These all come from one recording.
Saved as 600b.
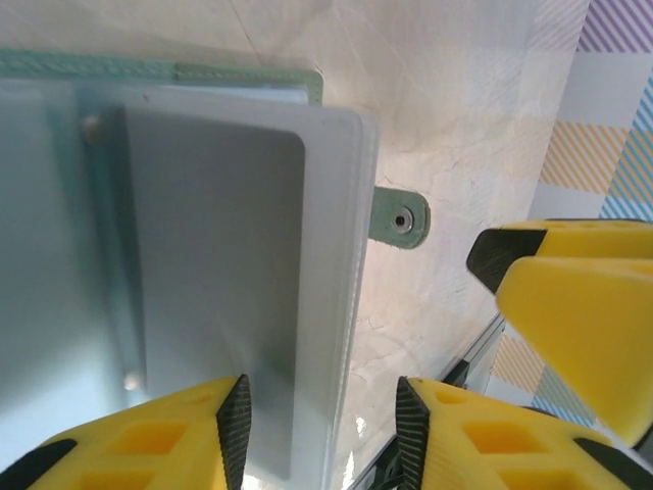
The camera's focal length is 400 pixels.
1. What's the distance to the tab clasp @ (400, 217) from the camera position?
roughly 0.140 m
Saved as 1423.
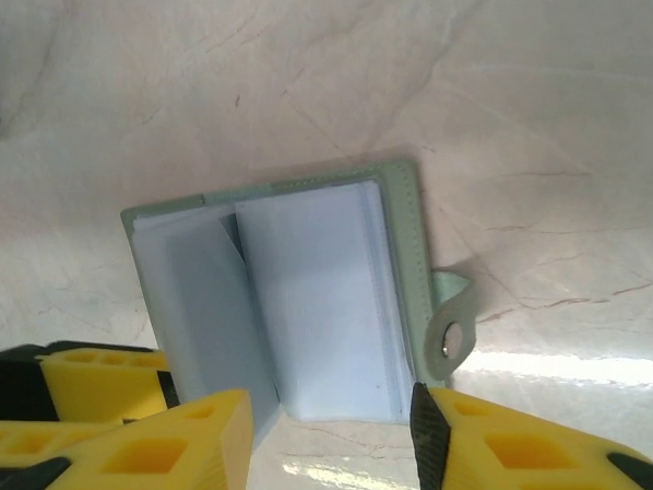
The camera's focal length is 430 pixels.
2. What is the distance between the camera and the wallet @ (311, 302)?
roughly 0.167 m
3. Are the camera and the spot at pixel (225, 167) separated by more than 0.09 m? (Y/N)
Y
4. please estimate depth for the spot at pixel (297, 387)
roughly 0.185 m
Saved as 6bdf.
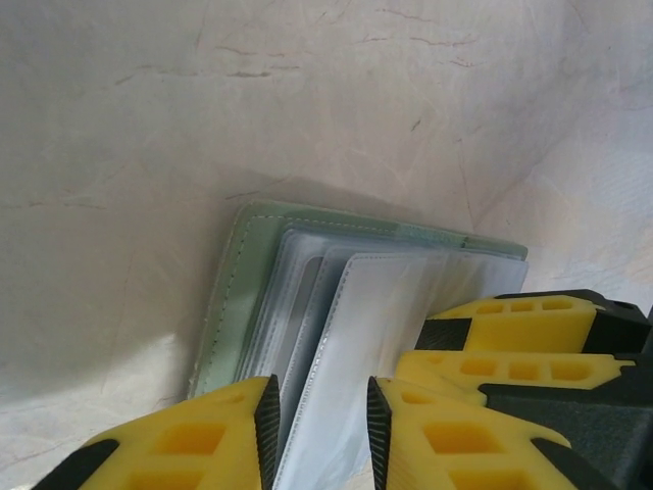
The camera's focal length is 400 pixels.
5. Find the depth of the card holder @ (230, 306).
roughly 0.103 m
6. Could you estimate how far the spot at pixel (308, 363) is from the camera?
roughly 0.115 m
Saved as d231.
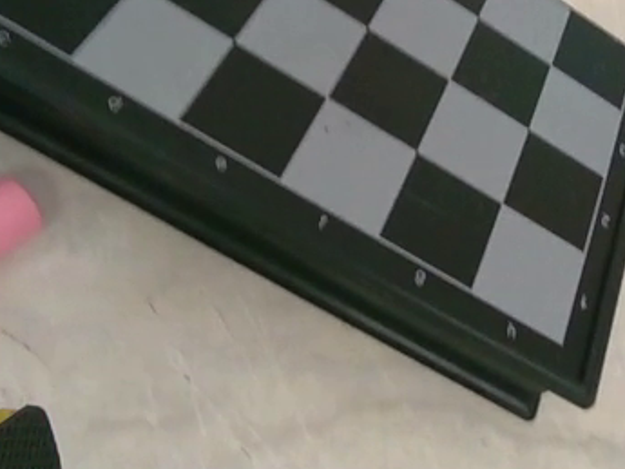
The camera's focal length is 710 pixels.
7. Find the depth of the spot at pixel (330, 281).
roughly 0.273 m
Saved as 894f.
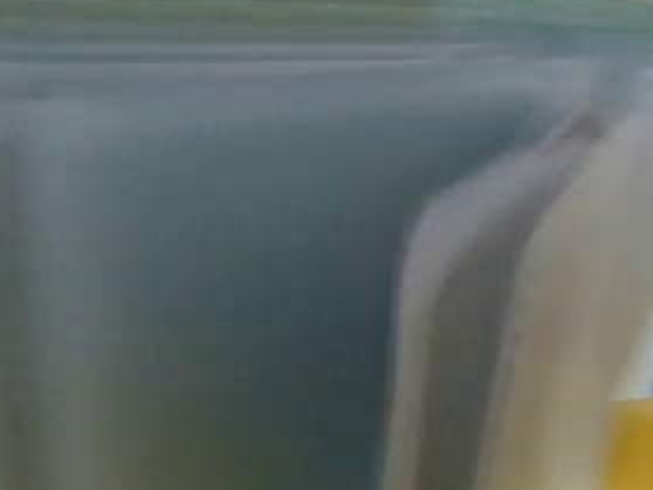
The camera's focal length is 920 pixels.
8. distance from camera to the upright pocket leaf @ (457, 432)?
roughly 0.104 m
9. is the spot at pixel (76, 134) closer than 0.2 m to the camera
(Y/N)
Y
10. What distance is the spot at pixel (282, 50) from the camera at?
roughly 0.088 m
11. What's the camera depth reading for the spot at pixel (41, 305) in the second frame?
roughly 0.306 m
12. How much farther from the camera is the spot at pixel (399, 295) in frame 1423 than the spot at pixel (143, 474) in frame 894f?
0.058 m
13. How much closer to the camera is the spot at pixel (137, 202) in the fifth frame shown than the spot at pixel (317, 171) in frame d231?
0.169 m
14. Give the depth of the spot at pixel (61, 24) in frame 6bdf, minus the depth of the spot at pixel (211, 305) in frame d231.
-0.203 m
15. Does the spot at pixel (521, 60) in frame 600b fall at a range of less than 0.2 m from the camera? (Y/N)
N
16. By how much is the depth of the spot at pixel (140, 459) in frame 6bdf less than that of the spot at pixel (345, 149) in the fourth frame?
0.203 m
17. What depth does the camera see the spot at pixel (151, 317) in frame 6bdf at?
roughly 0.095 m
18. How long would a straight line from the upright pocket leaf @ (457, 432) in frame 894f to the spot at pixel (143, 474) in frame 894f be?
roughly 0.034 m
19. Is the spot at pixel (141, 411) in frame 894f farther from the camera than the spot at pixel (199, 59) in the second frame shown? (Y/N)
N
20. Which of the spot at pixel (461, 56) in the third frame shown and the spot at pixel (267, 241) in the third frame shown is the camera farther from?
the spot at pixel (461, 56) in the third frame shown
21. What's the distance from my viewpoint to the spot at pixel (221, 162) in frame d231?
roughly 0.244 m
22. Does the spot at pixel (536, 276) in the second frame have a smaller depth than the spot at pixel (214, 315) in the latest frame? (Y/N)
N
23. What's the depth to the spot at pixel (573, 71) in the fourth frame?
roughly 0.308 m
